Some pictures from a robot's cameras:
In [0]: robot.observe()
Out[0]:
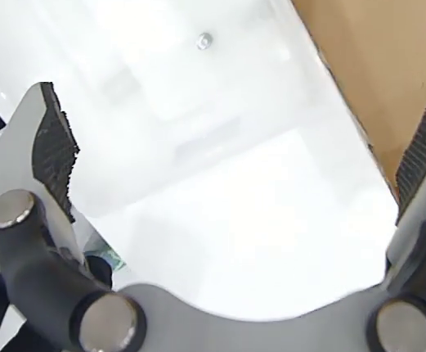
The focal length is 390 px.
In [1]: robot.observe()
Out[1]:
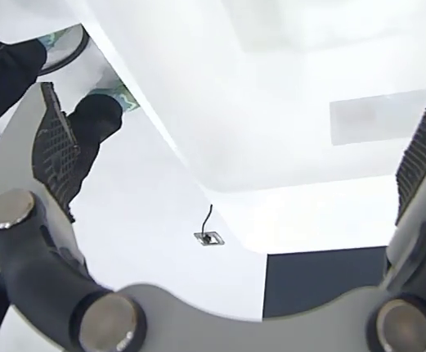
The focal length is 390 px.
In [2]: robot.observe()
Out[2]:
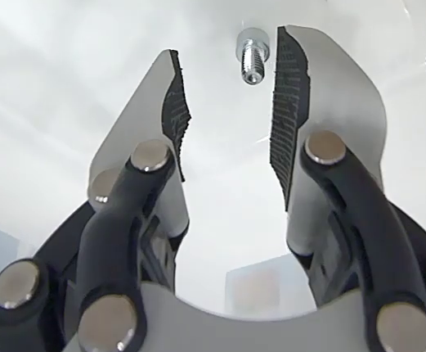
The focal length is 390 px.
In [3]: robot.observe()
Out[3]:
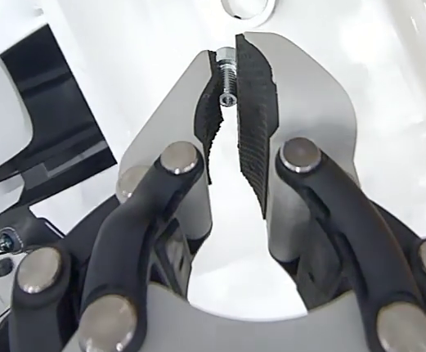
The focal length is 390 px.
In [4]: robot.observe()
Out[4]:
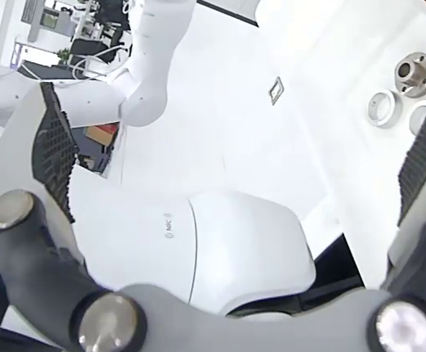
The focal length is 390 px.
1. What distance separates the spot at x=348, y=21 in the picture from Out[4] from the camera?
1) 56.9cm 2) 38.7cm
1
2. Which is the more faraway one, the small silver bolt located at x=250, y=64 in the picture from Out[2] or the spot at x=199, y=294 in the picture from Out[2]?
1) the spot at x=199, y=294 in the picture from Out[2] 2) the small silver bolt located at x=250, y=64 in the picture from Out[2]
1
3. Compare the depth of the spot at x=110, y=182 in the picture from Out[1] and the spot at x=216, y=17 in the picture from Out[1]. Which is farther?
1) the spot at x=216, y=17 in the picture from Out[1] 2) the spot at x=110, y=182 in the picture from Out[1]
2
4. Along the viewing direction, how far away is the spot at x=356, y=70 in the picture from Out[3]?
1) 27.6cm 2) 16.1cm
1
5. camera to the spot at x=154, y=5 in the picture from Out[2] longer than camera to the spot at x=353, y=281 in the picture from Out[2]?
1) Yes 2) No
1
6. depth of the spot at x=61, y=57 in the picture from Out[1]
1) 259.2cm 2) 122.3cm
2
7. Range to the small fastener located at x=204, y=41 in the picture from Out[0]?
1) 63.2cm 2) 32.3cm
2
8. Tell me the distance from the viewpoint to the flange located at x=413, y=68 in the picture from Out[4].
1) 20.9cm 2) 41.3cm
2
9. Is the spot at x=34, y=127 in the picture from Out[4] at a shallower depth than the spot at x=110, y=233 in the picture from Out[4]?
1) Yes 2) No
1
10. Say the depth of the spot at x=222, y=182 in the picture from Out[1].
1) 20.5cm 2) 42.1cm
1
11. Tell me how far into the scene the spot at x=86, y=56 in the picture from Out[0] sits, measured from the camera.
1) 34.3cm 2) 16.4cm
1
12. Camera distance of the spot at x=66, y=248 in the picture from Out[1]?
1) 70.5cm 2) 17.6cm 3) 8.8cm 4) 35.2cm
3
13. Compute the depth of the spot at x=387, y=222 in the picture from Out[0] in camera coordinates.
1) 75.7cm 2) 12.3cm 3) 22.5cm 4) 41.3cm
4
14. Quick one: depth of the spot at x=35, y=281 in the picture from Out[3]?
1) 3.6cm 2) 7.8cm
2
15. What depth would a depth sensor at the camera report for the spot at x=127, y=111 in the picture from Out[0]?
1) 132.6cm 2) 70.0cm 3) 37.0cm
3
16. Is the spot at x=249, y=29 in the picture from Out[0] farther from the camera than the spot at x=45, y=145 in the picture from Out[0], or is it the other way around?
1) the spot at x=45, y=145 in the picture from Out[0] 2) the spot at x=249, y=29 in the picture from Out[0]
2
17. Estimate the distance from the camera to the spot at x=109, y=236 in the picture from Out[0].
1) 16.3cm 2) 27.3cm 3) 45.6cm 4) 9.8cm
3
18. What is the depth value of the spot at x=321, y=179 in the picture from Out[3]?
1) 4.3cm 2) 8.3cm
2
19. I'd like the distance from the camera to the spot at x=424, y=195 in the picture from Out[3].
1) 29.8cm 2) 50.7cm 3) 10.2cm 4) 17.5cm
1
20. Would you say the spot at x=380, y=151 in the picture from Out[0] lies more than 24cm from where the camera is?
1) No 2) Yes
2
